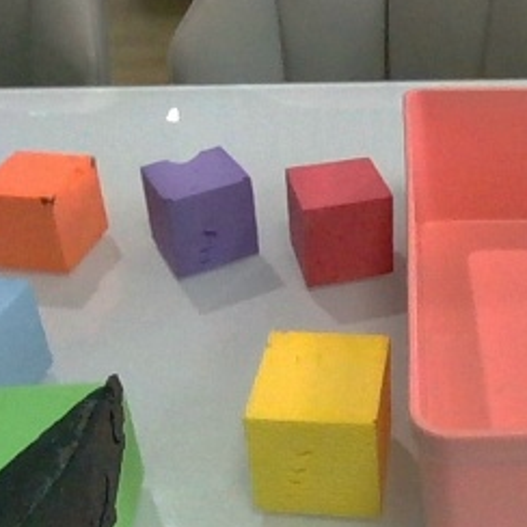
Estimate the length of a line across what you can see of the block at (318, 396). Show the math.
Real span ≈ 8.4 cm
Edges: (313, 513), (321, 333)
Span in pixels = √((321 − 313)² + (513 − 333)²) = 180 px
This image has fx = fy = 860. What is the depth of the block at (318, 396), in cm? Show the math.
Distance = focal length × real span ÷ span in pixels = 860 × 8.4 ÷ 180 = 40.1 cm
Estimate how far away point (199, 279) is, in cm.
58.4
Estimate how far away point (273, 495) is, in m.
0.41
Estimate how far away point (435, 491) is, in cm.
33.1
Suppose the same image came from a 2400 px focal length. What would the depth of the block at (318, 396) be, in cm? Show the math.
Distance = focal length × real span ÷ span in pixels = 2400 × 8.4 ÷ 180 = 112.0 cm
